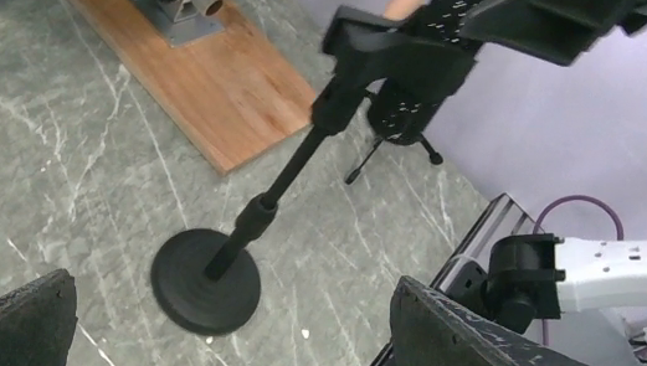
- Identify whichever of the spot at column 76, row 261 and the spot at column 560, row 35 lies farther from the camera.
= spot at column 76, row 261
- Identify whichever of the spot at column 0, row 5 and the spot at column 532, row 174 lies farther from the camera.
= spot at column 532, row 174
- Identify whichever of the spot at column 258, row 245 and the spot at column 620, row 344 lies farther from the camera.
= spot at column 620, row 344
